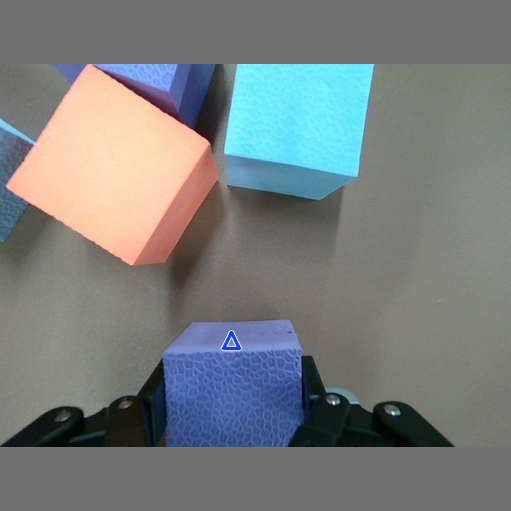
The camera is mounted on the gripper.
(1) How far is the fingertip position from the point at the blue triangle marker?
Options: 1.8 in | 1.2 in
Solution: 1.2 in
